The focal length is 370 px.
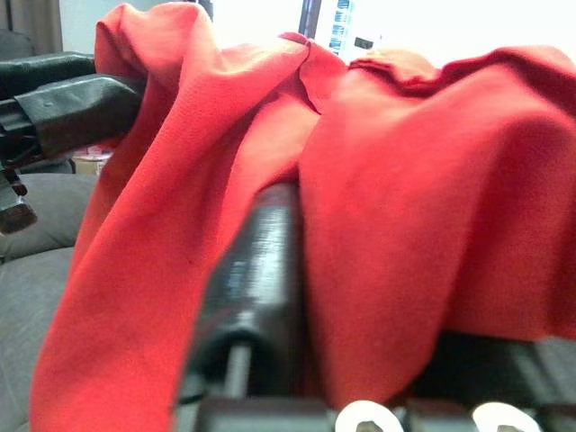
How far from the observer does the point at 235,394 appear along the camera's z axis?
65mm

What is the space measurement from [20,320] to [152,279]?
2.537 ft

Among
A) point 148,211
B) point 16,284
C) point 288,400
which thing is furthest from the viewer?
point 16,284

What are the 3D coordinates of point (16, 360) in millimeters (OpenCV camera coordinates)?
(-460, 254, 612)

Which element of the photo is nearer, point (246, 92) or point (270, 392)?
point (270, 392)

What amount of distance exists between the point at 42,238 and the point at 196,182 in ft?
3.171

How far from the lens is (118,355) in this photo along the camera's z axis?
0.100 metres

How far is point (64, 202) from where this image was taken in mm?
916

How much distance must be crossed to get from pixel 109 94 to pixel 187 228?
0.228ft

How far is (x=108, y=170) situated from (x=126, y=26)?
0.178 feet

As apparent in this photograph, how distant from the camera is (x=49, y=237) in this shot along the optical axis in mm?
884

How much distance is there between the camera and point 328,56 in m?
0.132

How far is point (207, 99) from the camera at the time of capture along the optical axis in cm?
9.6

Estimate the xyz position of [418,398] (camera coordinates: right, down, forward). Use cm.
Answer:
(2.5, 3.6, 6.8)

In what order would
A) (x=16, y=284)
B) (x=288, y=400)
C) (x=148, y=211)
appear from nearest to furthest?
1. (x=288, y=400)
2. (x=148, y=211)
3. (x=16, y=284)

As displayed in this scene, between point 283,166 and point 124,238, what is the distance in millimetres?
50

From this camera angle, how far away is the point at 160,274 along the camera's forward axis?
0.103 meters

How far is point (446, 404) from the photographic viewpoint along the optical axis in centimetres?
6.3

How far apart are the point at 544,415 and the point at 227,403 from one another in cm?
5.5

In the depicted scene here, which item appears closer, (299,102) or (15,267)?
(299,102)

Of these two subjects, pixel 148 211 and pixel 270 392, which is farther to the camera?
pixel 148 211

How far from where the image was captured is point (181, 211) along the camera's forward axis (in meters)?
0.102

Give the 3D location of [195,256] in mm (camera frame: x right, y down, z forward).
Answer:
(-26, 13, 103)
